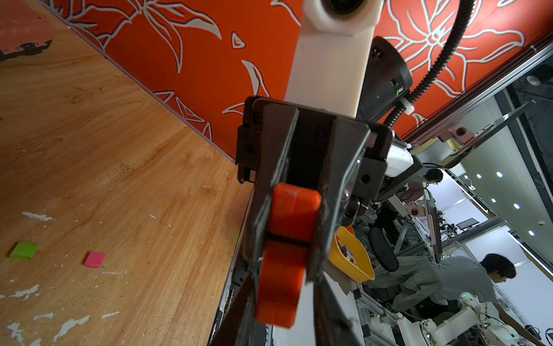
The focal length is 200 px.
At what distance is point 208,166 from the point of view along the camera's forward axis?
22.73 inches

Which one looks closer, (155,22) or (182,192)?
(182,192)

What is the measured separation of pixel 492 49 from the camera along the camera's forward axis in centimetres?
50.8

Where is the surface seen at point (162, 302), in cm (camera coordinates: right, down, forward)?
(-17.7, 18.8, 32.9)

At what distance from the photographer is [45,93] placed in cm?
38.2

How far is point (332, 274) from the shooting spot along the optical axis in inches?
27.65

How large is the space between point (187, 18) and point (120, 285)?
0.587m

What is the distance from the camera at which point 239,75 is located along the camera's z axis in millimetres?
606

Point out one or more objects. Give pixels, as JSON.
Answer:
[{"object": "orange usb drive", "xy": [290, 212]}, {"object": "green cap", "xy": [24, 249]}]

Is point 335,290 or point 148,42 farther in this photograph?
point 335,290

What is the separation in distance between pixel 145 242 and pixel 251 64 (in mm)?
488

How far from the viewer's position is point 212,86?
0.630m

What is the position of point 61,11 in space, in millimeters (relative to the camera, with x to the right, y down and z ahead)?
(-574, -406, 559)

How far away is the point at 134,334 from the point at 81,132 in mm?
337

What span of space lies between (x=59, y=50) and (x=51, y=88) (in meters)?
0.122

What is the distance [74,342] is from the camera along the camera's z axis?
0.821ft

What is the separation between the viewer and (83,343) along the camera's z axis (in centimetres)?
25.4

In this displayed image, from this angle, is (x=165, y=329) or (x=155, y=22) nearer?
(x=165, y=329)
